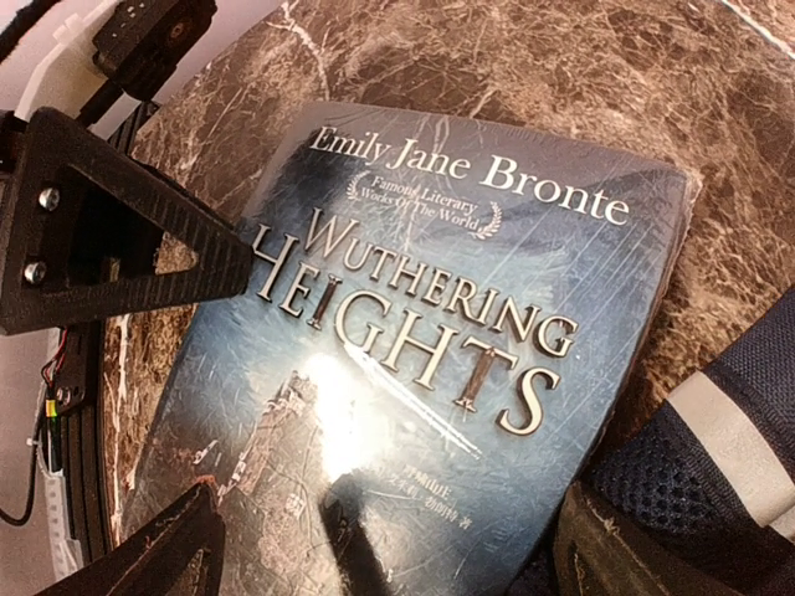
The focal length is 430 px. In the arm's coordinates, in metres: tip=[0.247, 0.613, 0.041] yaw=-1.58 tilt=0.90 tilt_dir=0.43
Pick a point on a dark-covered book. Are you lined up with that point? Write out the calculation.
Dark-covered book: pixel (393, 410)
Spot straight below the gripper: (403, 509)
Gap right in the image ≈ -0.002 m
Gap up in the image ≈ 0.026 m
Image right, in the arm's axes = (cos(yaw), sin(yaw)) = (cos(-1.58), sin(-1.58)) = (-0.009, -1.000)
Image up, in the arm's axes = (-sin(yaw), cos(yaw)) = (1.000, -0.009)
Move = gap right × image right + gap up × image up = -0.002 × (-0.009, -1.000) + 0.026 × (1.000, -0.009) = (0.026, 0.002) m
Goal = tip + move = (0.247, 0.613) + (0.026, 0.002) = (0.273, 0.615) m
Length of the move = √(0.026² + 0.002²) = 0.026 m
Lined up (within 0.02 m)? 0.026 ≥ 0.02, so no
